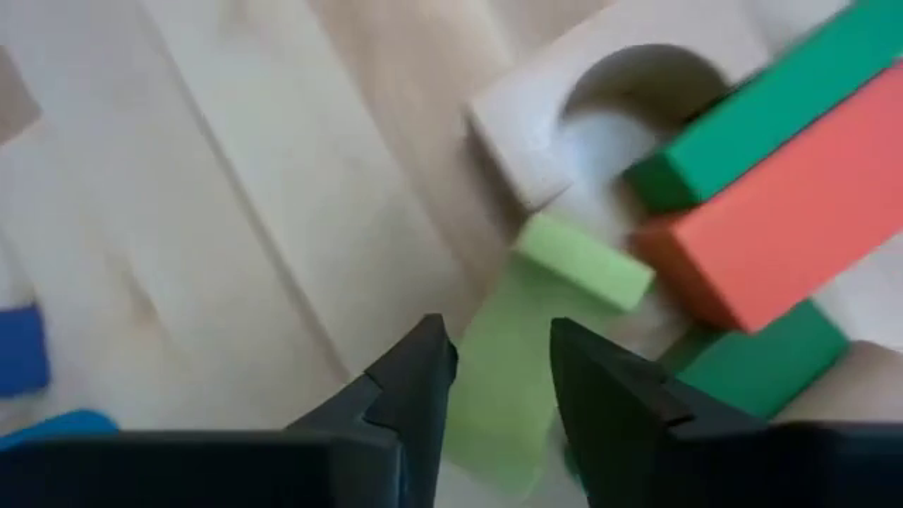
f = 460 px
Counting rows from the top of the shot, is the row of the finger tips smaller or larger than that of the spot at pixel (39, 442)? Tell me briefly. The row number is smaller for the finger tips.
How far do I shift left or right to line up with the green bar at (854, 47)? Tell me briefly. Roughly 72 millimeters to the right for the green bar at (854, 47).
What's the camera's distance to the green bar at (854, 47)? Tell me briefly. I'd say 95 millimeters.
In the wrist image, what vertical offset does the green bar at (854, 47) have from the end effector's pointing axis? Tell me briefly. About 63 millimeters up.
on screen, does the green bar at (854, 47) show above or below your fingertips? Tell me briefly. The green bar at (854, 47) appears above the fingertips in the photo.
